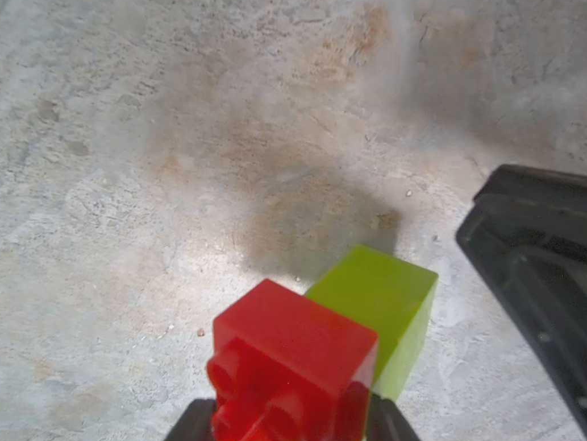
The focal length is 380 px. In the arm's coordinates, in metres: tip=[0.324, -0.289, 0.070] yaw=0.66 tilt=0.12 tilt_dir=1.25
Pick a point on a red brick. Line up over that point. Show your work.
Red brick: pixel (296, 346)
Spot straight below the gripper: (295, 413)
Error right in the image ≈ 0.000 m
Error up in the image ≈ 0.026 m
Image right, in the arm's axes = (cos(yaw), sin(yaw)) = (cos(0.66), sin(0.66)) = (0.790, 0.613)
Image up, in the arm's axes = (-sin(yaw), cos(yaw)) = (-0.613, 0.790)
Move = error right · image right + error up · image up = 0.000 · (0.790, 0.613) + 0.026 · (-0.613, 0.790) = (-0.016, 0.021) m
New position = tip + move = (0.324, -0.289) + (-0.016, 0.021) = (0.308, -0.268) m
Distance to move = √((-0.016)² + 0.021²) = 0.026 m
Lined up before the move (within 0.02 m)? 0.026 ≥ 0.02, so no
